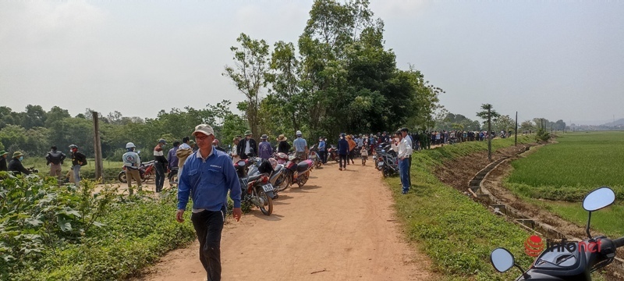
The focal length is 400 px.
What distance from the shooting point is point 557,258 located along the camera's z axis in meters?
2.18

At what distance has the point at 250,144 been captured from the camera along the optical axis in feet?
40.4

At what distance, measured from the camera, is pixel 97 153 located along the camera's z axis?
10406mm

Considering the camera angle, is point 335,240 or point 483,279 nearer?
point 483,279

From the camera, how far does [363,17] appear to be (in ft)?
101

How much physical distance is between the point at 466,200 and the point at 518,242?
4.57m

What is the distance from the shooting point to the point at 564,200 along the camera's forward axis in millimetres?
15688

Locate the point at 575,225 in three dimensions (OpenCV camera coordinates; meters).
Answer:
(7.62, 2.47, 11.51)

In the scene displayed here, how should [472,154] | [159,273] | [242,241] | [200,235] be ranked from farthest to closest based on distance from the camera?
1. [472,154]
2. [242,241]
3. [159,273]
4. [200,235]

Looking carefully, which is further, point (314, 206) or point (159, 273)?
point (314, 206)

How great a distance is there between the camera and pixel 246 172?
30.4ft

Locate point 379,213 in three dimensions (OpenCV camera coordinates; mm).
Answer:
(1480, 1600, 8727)

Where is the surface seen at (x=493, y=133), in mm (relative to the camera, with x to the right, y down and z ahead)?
(28422, -1039, 62344)

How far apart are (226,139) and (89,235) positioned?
650 inches

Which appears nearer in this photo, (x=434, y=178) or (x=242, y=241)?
(x=242, y=241)

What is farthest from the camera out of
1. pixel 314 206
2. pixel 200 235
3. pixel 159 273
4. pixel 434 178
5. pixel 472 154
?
pixel 472 154

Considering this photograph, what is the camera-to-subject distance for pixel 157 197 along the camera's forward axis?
9.84 metres

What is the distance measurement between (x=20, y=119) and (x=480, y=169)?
207 ft

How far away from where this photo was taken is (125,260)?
5254 mm

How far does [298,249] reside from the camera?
20.4 feet

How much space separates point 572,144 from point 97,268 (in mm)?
62467

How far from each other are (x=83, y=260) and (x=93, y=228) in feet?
5.09

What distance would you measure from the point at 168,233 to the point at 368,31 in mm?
28149
